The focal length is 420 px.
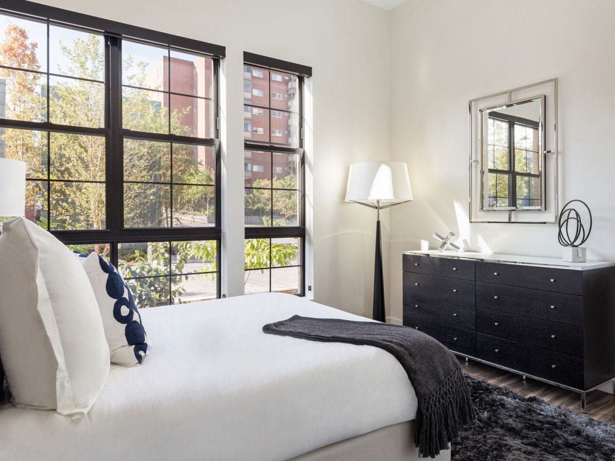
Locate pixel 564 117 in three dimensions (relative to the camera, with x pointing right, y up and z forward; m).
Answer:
(1.79, 0.79, 2.95)

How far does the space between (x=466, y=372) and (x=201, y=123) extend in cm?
275

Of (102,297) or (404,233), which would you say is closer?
(102,297)

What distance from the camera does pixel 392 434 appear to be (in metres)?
1.49

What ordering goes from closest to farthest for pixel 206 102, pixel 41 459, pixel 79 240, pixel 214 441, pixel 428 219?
pixel 41 459 → pixel 214 441 → pixel 79 240 → pixel 206 102 → pixel 428 219

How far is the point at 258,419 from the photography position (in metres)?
1.24

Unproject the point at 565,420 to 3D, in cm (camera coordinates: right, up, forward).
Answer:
(139, -102, 228)

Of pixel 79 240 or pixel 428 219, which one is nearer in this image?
pixel 79 240

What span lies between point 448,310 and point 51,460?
2.83 m

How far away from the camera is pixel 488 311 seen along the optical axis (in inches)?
116

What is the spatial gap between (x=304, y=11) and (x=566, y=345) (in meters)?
3.31

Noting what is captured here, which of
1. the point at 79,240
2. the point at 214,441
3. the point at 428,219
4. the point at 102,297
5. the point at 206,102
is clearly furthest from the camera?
the point at 428,219

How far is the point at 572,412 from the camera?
2397 millimetres

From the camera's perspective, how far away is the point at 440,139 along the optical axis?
12.6 ft

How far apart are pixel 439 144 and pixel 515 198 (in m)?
0.90

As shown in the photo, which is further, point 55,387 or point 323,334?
point 323,334

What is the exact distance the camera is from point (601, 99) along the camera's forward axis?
9.02ft

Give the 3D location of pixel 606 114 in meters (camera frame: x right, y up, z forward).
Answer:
(1.91, 0.74, 2.73)

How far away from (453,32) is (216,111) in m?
2.20

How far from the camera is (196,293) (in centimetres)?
328

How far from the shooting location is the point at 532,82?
3141 millimetres

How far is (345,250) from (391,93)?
5.63ft

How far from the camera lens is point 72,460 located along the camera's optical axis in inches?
39.8
